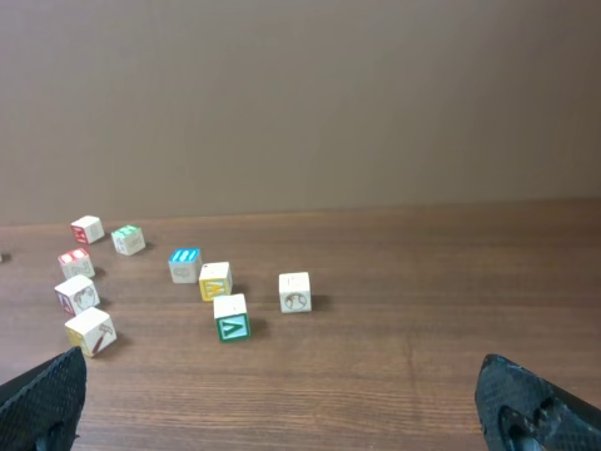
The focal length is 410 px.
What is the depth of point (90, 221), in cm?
59.9
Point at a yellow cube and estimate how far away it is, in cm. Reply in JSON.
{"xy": [214, 276], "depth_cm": 42.9}
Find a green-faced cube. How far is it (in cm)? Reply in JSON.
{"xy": [128, 237], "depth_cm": 54.8}
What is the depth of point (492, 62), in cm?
51.6
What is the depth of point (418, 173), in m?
0.59
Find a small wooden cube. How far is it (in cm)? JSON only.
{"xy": [89, 327], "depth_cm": 36.8}
